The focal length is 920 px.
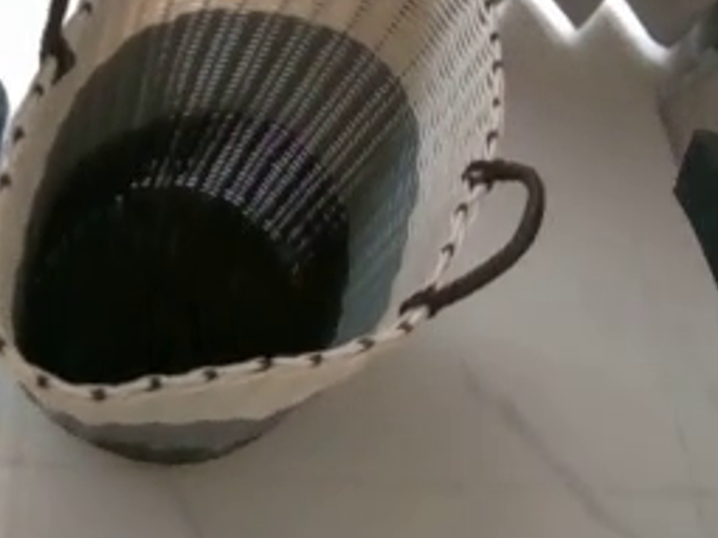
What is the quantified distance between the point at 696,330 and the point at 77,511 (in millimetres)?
1077

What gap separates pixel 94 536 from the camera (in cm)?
116.4

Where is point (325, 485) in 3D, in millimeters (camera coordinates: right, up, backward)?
(-50, -300, -1304)

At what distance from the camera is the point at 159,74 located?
1.11 meters

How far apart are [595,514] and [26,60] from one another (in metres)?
1.09

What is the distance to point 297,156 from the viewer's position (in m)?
1.29

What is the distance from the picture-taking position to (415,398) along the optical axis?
1.40 m

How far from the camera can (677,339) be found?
1629 mm

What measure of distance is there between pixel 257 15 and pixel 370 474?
2.170 ft

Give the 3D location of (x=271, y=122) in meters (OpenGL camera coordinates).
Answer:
(-0.123, 0.206, -1.266)

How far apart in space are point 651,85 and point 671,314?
1.597 feet

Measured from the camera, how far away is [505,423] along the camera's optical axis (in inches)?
56.89

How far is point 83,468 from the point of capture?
1.19 m

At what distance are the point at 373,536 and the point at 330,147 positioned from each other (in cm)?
54.0

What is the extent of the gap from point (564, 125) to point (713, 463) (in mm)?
626

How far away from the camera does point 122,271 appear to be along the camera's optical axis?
123.9 centimetres

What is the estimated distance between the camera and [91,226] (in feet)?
4.02

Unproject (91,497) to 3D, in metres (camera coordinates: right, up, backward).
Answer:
(-0.348, -0.296, -1.181)
